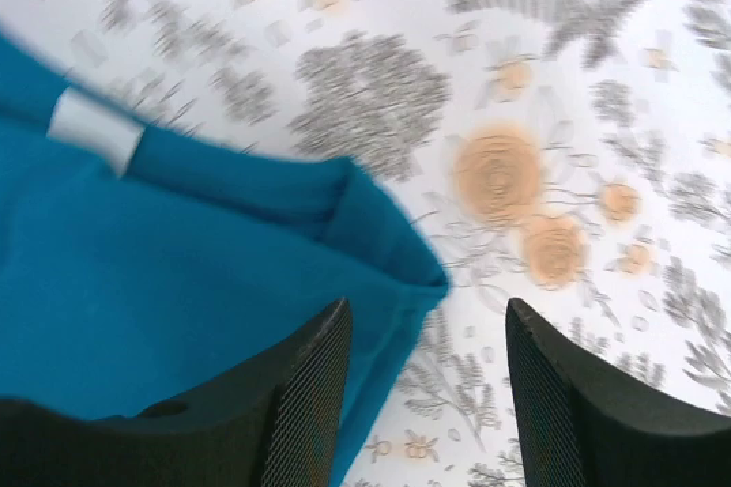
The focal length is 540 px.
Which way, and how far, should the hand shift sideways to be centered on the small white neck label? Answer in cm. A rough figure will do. left: 11
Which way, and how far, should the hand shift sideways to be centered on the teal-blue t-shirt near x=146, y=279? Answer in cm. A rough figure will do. left: 9
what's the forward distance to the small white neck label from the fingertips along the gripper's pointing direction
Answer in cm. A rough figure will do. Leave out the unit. 6
